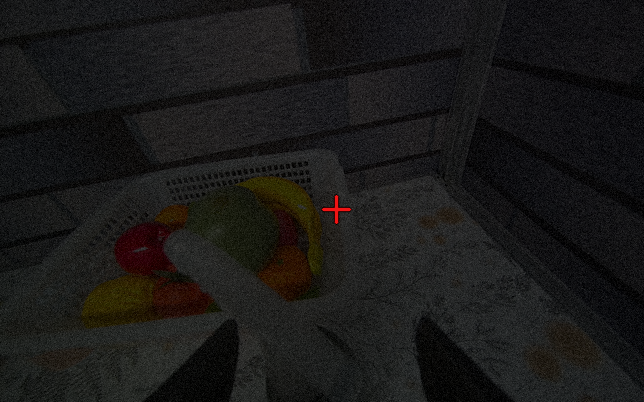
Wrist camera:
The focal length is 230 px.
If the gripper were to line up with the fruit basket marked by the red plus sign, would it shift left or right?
Right.
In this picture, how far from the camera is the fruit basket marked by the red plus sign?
278 mm.
